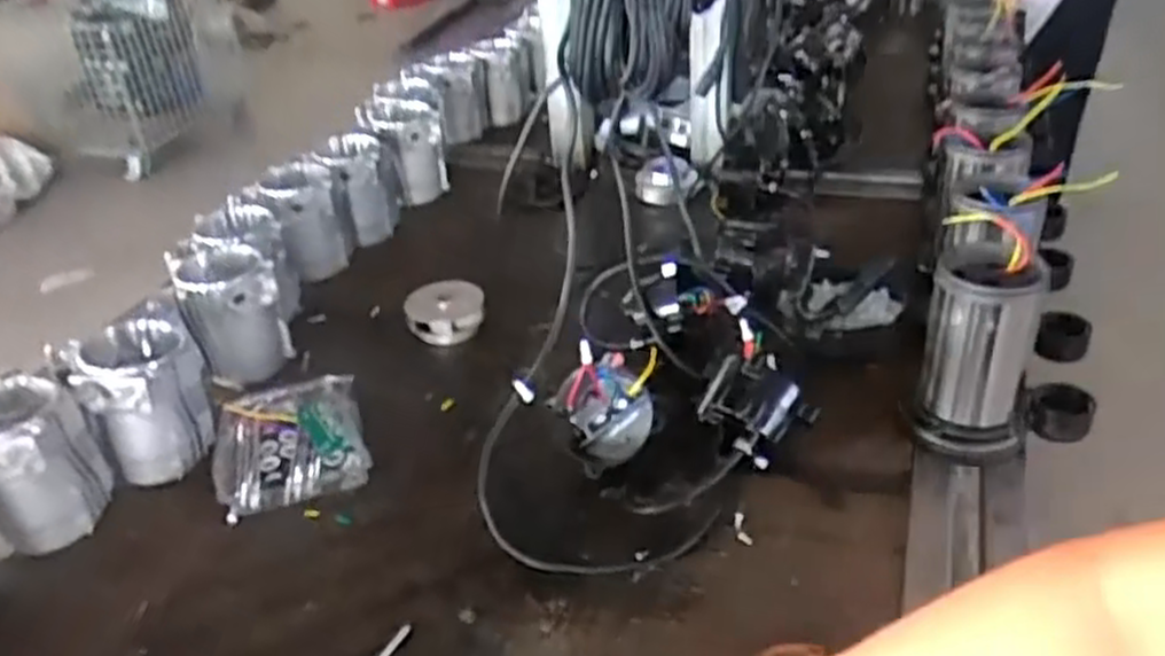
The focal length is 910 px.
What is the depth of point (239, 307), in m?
1.029
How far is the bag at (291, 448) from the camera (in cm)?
95.1
